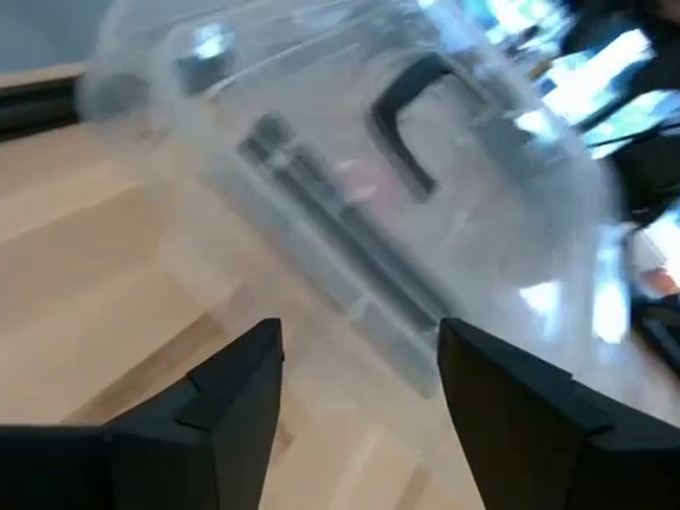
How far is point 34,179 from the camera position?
23.5 centimetres

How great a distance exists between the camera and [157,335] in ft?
0.778

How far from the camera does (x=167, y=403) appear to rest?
0.063 m

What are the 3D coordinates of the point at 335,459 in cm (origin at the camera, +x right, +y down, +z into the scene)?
(-0.3, 12.0, 26.8)

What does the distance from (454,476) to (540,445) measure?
289mm

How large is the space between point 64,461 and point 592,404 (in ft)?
0.215

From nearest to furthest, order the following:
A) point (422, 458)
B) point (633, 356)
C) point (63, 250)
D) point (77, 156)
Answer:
1. point (63, 250)
2. point (77, 156)
3. point (422, 458)
4. point (633, 356)

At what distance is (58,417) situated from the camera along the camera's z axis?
19.1 centimetres

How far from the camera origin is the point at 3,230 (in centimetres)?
21.3

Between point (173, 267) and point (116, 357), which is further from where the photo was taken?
point (173, 267)

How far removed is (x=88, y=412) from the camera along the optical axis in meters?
0.199

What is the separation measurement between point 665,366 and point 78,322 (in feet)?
2.428

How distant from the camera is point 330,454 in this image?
26.8 centimetres

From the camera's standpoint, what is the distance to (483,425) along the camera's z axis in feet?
0.273

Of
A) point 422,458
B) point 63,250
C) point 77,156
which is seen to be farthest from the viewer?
point 422,458

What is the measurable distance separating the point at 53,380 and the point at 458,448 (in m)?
0.270

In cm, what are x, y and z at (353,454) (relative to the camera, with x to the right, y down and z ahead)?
(0.8, 12.1, 27.8)

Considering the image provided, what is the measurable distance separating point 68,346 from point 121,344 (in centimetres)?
2.4

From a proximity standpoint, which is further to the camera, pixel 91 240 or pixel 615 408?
pixel 91 240

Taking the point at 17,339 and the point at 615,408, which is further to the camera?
the point at 17,339

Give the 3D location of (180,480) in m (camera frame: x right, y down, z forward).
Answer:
(-0.017, 0.024, 0.047)

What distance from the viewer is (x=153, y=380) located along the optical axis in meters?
0.225

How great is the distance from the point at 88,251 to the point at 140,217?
0.039m
